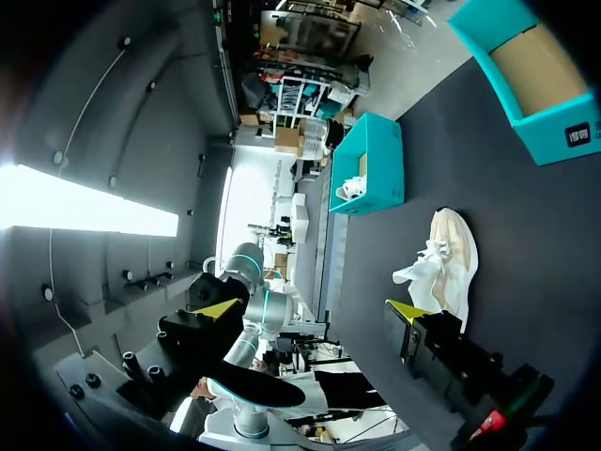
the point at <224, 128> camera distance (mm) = 4237
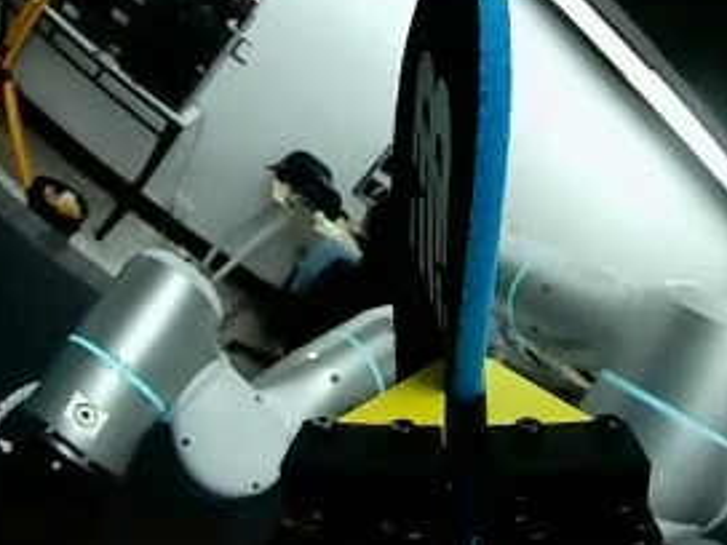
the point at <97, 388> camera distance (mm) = 389
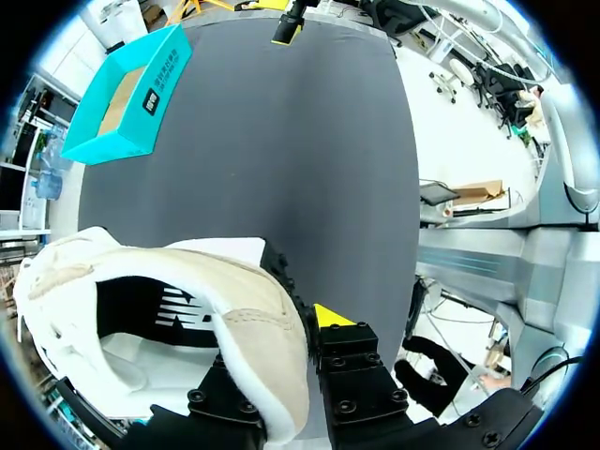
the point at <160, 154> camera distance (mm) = 355
